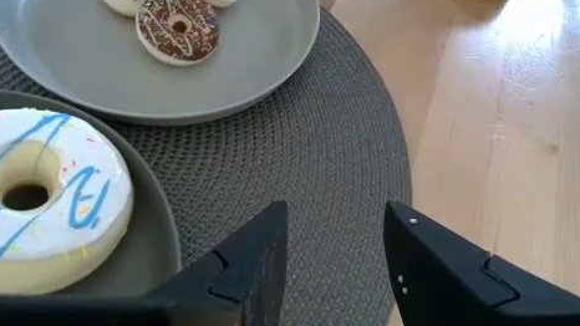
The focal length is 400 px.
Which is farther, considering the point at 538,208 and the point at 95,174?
the point at 538,208

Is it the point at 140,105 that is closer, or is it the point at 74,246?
the point at 74,246

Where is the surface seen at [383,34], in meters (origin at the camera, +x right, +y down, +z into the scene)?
(0.072, -0.098, 0.304)

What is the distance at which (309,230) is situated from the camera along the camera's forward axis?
0.703 ft

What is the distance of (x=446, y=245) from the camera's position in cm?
7.8

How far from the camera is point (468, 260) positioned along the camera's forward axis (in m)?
0.072

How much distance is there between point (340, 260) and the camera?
0.688 ft

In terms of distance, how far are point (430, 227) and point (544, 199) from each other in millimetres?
215

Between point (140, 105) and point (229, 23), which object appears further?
point (229, 23)

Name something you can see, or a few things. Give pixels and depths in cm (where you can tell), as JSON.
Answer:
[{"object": "round mat", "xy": [361, 159], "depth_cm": 24.3}, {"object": "white donut", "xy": [10, 199]}]

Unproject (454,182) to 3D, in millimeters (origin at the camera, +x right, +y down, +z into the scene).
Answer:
(102, 12, 250)

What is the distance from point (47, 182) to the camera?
17.5 cm

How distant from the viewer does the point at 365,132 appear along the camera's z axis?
0.832ft

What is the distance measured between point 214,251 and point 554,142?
0.292m

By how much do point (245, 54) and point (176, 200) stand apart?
0.358ft

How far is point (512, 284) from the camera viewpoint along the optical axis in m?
0.064

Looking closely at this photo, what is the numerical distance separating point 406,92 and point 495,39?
0.376 feet

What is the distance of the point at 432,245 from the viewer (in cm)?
7.8
